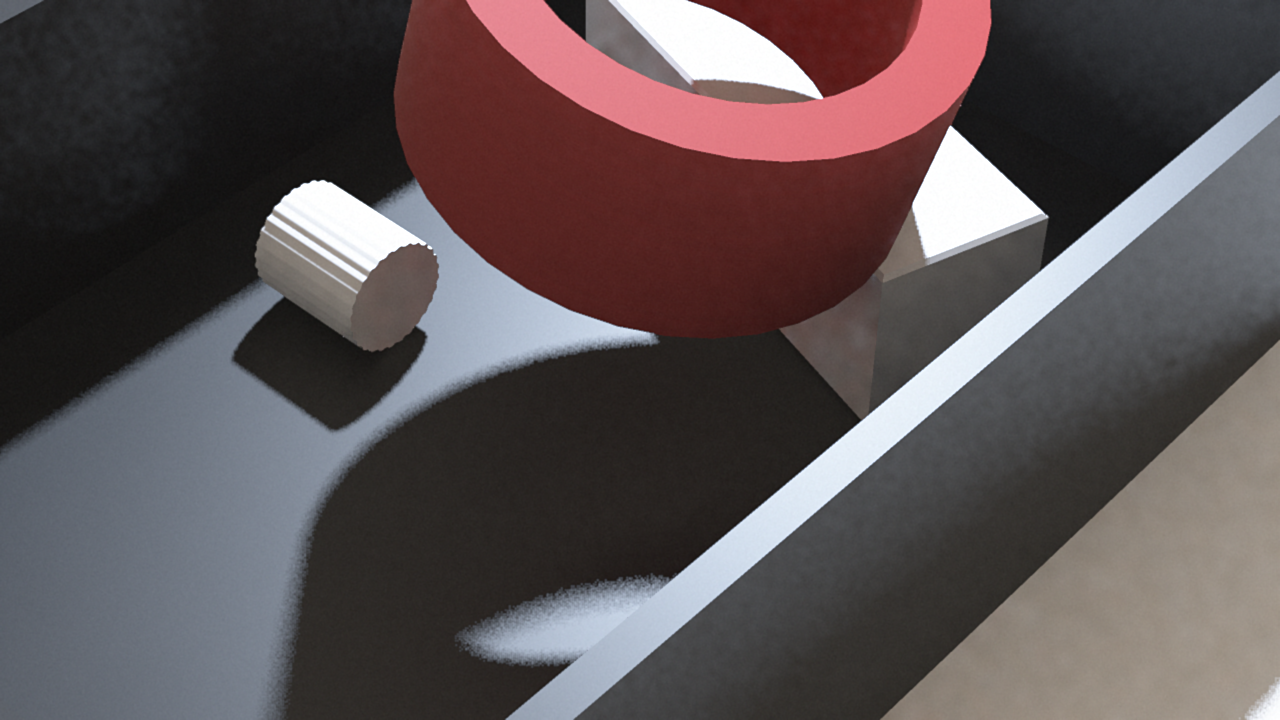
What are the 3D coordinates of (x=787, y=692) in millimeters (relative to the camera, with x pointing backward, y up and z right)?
(-403, -54, 24)

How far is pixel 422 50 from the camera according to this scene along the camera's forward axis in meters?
0.44

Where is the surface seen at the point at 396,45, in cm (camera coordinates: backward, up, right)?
(-56.0, 7.1, -5.5)

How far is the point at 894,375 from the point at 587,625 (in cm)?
8.2

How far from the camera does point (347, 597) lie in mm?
458

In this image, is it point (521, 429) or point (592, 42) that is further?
point (592, 42)

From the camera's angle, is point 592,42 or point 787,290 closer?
point 787,290

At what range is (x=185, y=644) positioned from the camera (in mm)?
450

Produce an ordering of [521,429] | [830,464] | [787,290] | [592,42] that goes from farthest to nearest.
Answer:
1. [592,42]
2. [521,429]
3. [787,290]
4. [830,464]

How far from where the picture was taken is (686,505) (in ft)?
1.56

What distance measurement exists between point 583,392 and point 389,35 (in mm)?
108

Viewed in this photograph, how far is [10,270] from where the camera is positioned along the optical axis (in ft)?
1.64

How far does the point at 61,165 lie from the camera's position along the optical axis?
0.50 metres

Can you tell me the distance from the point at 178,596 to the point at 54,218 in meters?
0.09

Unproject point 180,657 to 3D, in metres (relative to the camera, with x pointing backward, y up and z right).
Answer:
(-0.447, -0.054, -0.083)

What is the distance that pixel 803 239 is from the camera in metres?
0.43

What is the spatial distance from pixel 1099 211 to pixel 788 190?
5.77 inches

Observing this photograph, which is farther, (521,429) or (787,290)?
(521,429)

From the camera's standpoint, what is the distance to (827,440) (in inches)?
19.27

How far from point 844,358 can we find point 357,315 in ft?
0.32

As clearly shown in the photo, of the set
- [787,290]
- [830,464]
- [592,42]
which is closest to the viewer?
[830,464]

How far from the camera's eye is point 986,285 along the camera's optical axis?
1.583 ft

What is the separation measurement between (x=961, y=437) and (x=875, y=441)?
25 millimetres
